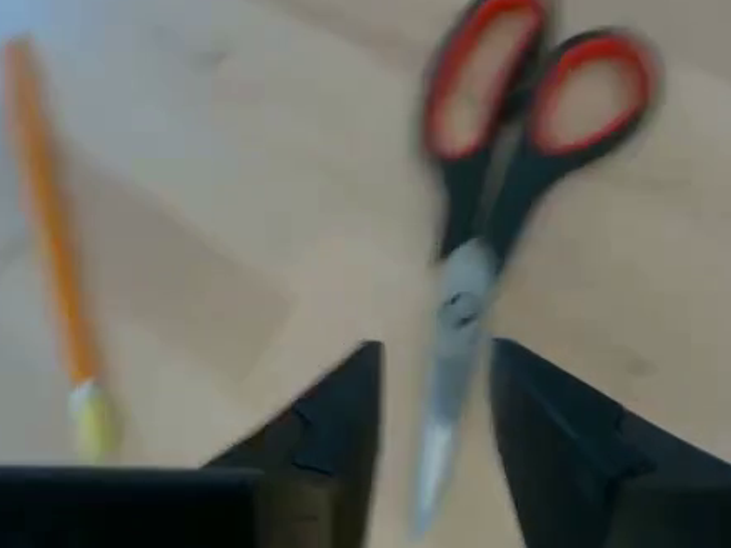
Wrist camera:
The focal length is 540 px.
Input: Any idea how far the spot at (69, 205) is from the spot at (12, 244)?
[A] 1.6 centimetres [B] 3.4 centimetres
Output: B
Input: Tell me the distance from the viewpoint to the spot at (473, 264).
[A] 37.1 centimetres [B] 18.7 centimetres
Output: B
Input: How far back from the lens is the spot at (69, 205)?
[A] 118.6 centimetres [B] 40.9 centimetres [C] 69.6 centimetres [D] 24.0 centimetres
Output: D
